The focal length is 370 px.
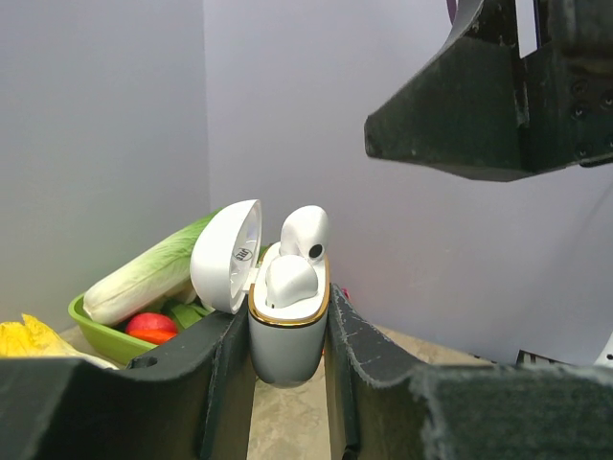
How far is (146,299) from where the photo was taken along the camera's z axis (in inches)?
23.28

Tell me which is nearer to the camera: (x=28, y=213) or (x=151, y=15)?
(x=28, y=213)

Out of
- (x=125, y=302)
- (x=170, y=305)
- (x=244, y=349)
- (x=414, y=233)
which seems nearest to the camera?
(x=244, y=349)

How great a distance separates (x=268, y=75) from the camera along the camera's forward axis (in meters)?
0.770

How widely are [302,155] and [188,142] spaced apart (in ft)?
0.879

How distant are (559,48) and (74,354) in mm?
592

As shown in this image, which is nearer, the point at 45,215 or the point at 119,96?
the point at 45,215

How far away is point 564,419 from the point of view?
0.031 meters

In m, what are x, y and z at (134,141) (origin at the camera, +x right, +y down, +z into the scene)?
(-0.345, -0.178, 0.720)

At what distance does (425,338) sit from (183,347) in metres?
0.746

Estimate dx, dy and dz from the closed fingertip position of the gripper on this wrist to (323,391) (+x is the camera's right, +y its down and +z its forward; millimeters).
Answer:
(24, 215, 416)

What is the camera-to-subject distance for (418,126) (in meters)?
0.124

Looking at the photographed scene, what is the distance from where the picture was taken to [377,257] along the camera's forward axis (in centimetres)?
76.1

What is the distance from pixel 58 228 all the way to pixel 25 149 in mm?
135

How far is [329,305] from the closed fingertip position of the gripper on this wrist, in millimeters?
34

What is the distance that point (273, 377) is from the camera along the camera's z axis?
0.103 meters

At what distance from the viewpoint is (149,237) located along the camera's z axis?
793 millimetres

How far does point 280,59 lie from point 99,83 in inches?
13.18

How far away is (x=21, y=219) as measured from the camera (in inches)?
22.51

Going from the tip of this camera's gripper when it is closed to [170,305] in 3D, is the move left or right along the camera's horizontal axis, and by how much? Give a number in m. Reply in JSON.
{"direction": "left", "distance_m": 0.246}

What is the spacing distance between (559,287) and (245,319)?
677mm

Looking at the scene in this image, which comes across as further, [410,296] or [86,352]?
[410,296]

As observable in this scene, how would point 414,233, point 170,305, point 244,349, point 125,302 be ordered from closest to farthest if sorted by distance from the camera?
point 244,349
point 125,302
point 170,305
point 414,233

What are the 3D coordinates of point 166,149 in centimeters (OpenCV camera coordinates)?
(-31.0, -17.6, 78.9)

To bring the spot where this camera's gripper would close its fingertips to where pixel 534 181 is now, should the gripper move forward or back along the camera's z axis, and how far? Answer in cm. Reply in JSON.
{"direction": "forward", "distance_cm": 44.8}

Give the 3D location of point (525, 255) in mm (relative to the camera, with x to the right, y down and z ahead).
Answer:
(363, 38, 632)

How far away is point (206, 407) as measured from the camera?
0.064 m
